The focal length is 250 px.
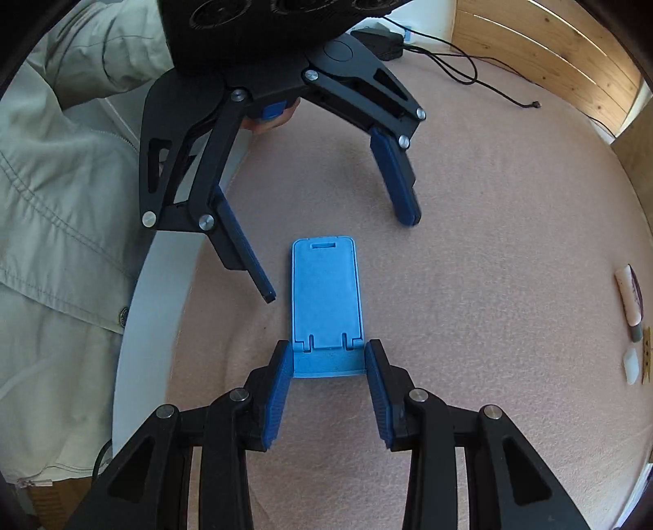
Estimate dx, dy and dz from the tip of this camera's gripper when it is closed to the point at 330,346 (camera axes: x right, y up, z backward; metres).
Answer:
(0.000, 0.005, 0.008)

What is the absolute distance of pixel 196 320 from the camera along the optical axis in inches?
5.55

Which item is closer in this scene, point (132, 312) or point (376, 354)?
point (376, 354)

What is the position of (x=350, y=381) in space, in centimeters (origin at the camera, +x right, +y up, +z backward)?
(1.2, -5.0, -12.1)

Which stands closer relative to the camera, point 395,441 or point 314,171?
point 395,441

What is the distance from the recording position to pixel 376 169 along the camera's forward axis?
0.163 metres

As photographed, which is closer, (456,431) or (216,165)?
(456,431)

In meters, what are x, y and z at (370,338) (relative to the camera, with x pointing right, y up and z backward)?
(0.022, -0.028, -0.127)

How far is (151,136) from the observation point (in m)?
0.076

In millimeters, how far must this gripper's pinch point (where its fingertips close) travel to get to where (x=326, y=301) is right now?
27

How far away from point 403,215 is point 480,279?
6.0cm

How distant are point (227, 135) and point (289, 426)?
0.461ft

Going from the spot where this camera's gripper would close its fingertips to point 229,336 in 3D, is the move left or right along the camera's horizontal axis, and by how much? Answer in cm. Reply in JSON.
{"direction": "left", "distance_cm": 5.7}

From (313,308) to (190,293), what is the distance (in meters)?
0.085

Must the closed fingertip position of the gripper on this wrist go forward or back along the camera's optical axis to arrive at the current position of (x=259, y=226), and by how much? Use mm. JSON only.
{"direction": "forward", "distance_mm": 27}

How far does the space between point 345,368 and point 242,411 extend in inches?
2.42

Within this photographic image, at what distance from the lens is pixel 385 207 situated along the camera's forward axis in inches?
5.97

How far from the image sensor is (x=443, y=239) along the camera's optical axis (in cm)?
14.1

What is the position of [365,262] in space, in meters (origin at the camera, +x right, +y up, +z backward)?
(0.022, 0.012, -0.141)

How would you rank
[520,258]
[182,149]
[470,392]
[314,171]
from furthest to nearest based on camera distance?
[314,171] > [520,258] > [470,392] > [182,149]

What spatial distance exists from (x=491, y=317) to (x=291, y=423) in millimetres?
125

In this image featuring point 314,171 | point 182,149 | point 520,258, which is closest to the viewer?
point 182,149

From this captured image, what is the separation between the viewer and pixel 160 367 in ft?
0.438

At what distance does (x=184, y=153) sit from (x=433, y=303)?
145 millimetres

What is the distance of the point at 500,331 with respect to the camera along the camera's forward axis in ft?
0.390

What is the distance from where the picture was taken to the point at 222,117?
0.081 metres

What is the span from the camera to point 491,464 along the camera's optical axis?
42 mm
